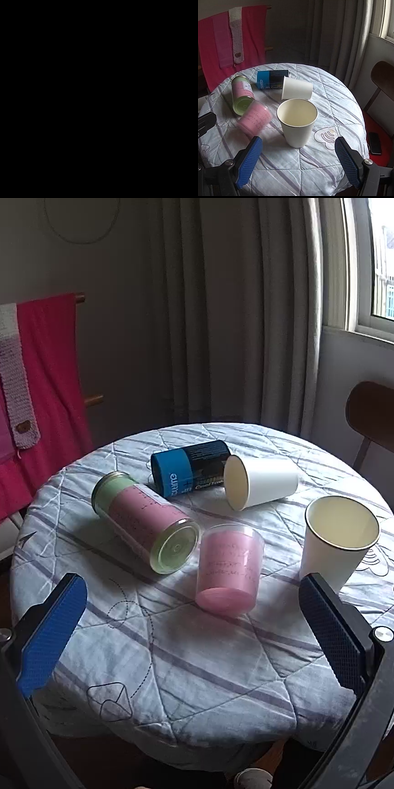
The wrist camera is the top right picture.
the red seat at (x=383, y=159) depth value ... 443 millimeters.
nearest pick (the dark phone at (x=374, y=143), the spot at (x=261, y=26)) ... The dark phone at (x=374, y=143).
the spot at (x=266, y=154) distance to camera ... 224 millimeters.
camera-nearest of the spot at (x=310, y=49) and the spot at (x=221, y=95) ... The spot at (x=221, y=95).
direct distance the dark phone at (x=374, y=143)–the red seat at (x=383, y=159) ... 113 millimeters.
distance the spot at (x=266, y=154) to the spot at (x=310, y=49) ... 1259 millimeters.
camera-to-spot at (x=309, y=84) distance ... 350 millimeters.
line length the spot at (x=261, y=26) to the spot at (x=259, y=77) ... 894 millimeters.
